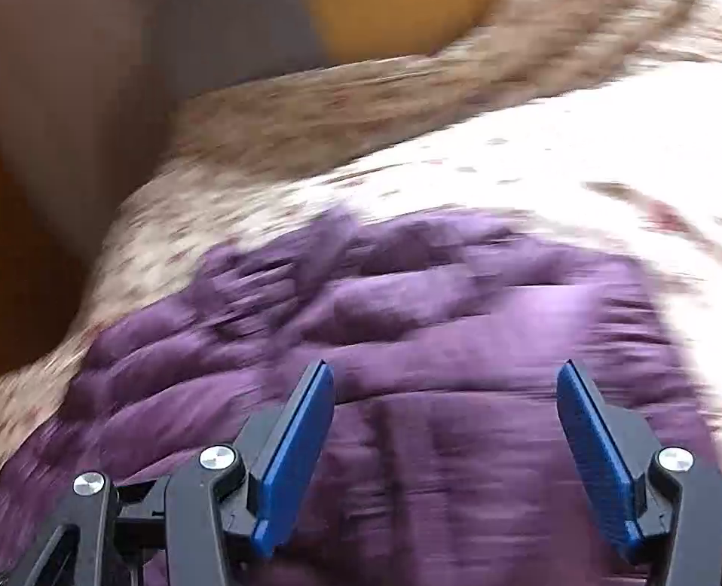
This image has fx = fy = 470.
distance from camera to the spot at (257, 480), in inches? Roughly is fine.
About 3 in.
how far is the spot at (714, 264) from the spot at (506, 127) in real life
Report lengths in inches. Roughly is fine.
About 15 in.
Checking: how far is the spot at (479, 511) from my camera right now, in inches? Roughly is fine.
About 7 in.
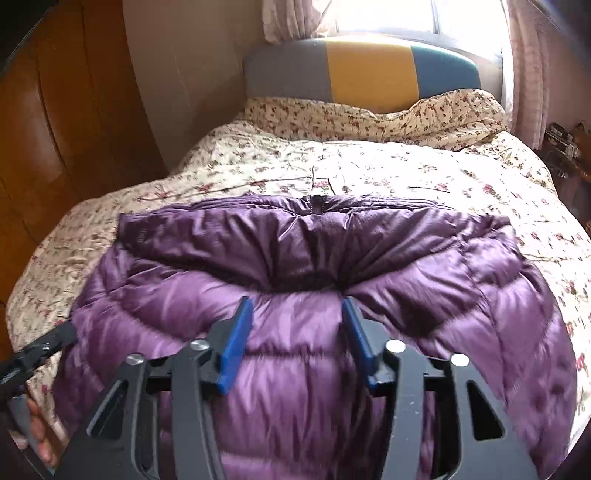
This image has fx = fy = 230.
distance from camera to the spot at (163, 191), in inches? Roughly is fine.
About 16 in.
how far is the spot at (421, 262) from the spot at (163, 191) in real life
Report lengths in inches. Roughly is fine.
About 18 in.
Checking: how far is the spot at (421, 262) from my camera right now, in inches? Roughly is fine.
About 5 in.
